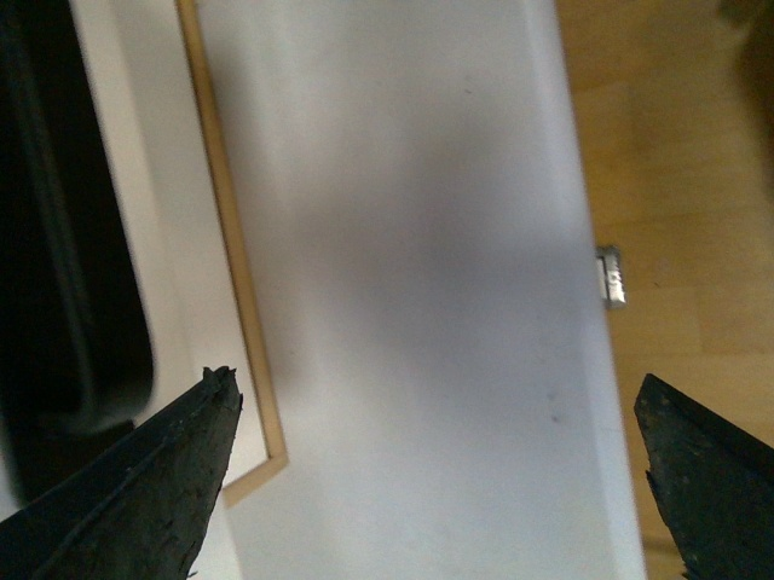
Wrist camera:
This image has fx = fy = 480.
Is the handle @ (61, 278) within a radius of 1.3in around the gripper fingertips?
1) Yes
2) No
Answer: 2
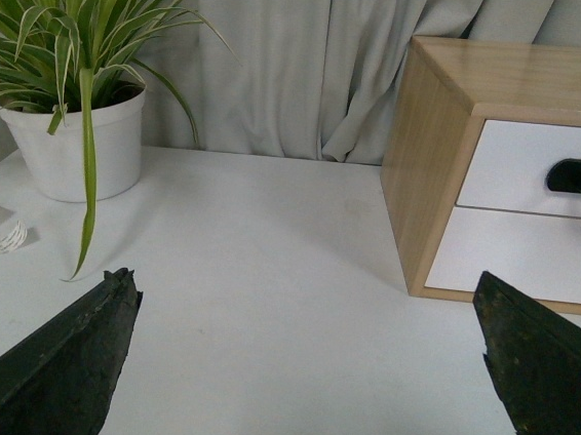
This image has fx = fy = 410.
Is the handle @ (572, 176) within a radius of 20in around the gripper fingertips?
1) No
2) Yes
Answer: 2
